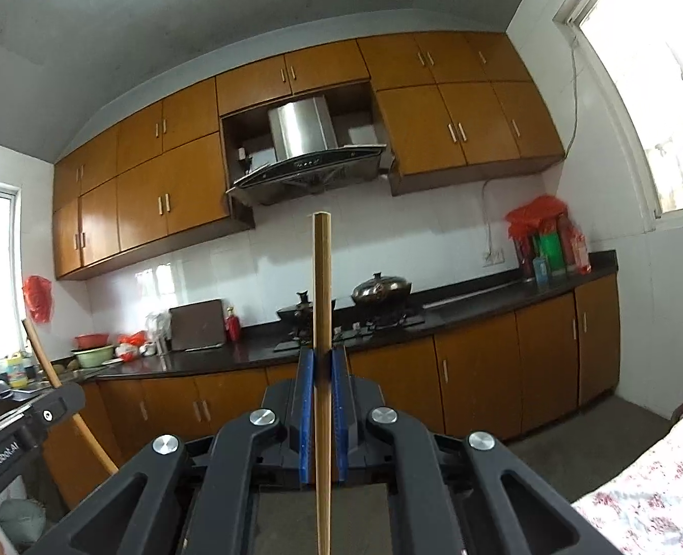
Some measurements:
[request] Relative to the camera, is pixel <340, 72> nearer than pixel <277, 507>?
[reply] No
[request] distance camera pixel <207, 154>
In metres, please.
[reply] 1.56 m
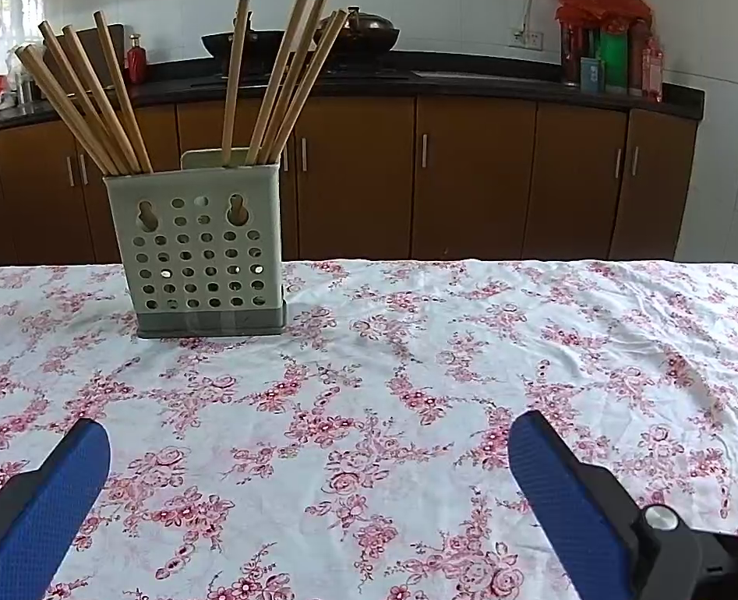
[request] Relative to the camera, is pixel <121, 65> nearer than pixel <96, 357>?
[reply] No
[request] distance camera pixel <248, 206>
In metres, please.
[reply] 0.33 m
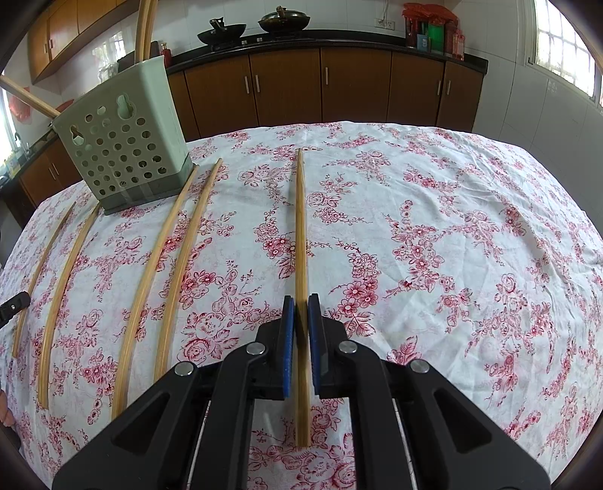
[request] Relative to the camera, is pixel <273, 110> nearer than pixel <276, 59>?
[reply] No
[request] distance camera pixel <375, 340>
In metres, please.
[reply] 0.11 m
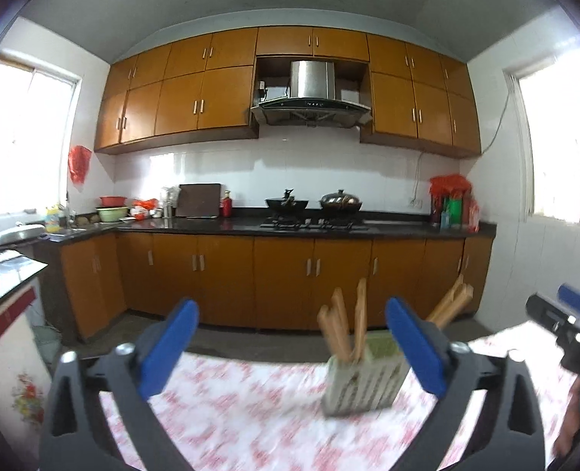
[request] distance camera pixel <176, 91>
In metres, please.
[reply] 1.47 m
